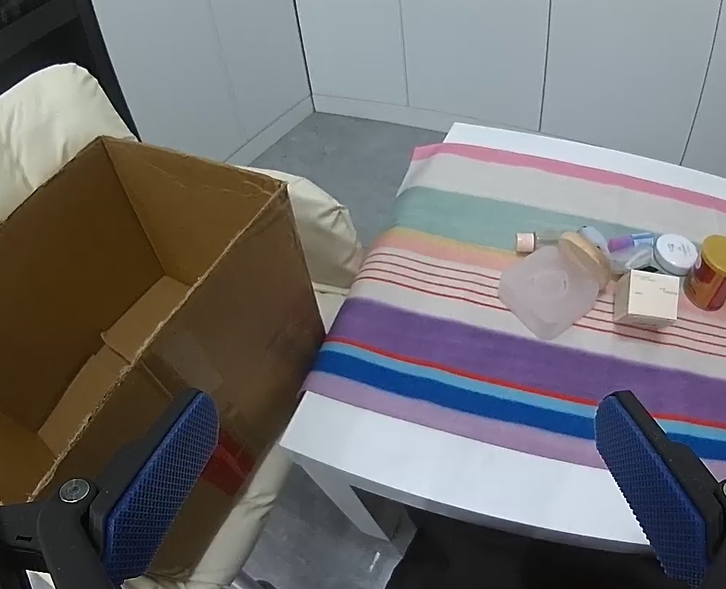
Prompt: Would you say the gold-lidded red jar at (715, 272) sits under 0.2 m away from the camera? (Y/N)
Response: N

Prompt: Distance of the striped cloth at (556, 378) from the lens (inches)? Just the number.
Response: 14.4

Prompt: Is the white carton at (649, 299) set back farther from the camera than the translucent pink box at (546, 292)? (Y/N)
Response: N

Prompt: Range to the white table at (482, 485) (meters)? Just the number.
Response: 0.320

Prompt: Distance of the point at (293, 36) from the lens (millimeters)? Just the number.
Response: 1430

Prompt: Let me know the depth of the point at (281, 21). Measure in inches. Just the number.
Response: 53.3

